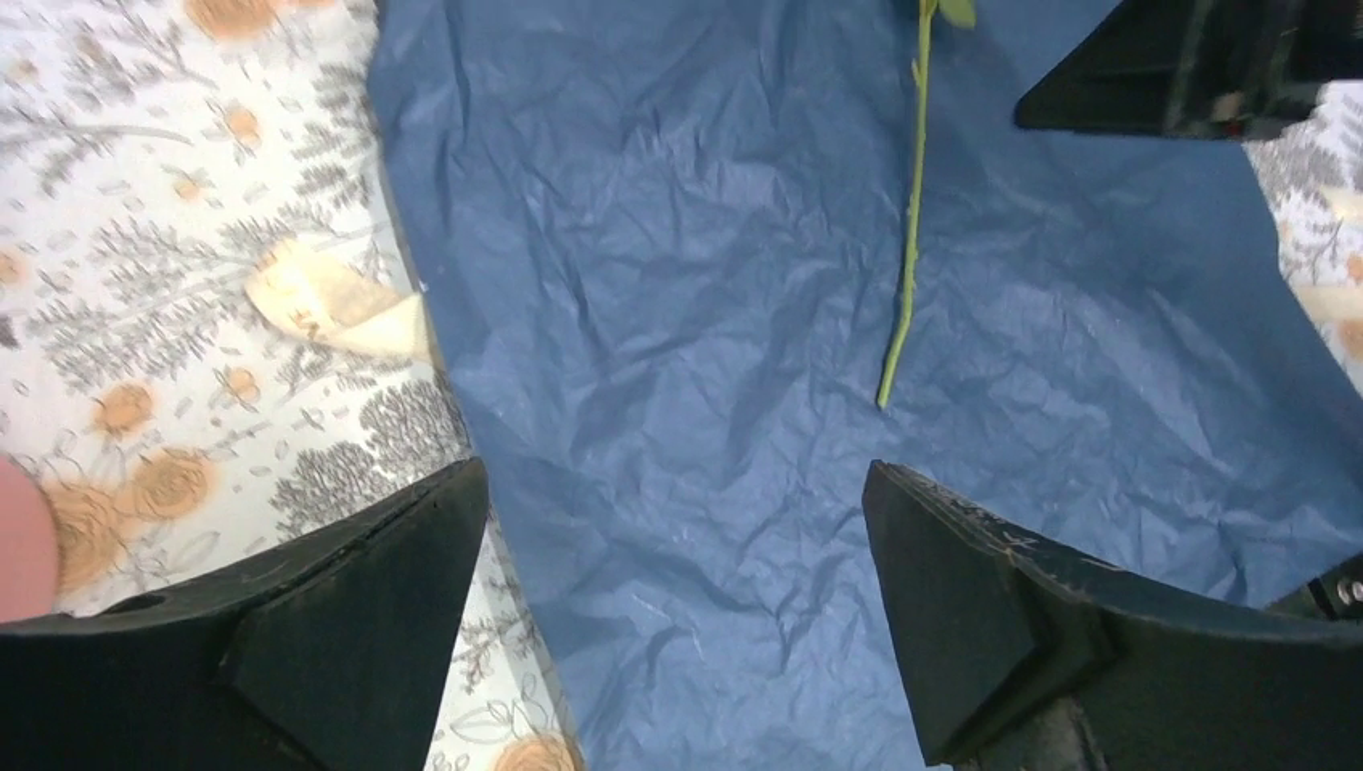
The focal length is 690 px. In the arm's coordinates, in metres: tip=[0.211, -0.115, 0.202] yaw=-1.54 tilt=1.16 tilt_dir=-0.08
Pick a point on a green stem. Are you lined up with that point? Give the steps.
Green stem: pixel (905, 304)
Where the gripper would land if lowered vertically: (587, 538)
Error right in the picture ≈ 0.174 m
Error up in the picture ≈ 0.132 m
Picture right, in the arm's axes = (cos(yaw), sin(yaw)) = (cos(-1.54), sin(-1.54)) = (0.031, -1.000)
Picture up, in the arm's axes = (-sin(yaw), cos(yaw)) = (1.000, 0.031)
Move = error right × picture right + error up × picture up = 0.174 × (0.031, -1.000) + 0.132 × (1.000, 0.031) = (0.137, -0.170) m
New position = tip + move = (0.211, -0.115) + (0.137, -0.170) = (0.348, -0.285) m
Distance to move = √(0.137² + (-0.170)²) = 0.218 m
Lined up (within 0.02 m)? 0.218 ≥ 0.02, so no
